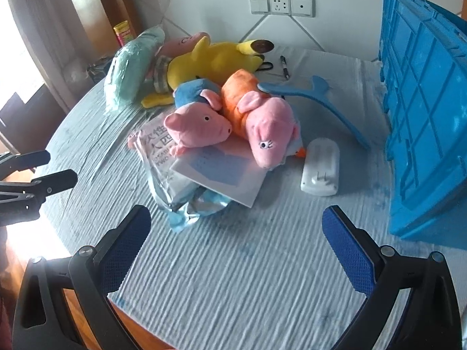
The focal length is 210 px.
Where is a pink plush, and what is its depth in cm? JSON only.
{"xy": [195, 125], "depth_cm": 35.7}
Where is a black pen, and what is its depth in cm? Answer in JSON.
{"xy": [283, 59], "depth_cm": 61.4}
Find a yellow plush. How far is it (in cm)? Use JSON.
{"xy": [215, 62], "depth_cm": 46.4}
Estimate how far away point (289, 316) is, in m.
0.222
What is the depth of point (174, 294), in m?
0.265
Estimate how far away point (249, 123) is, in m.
0.352
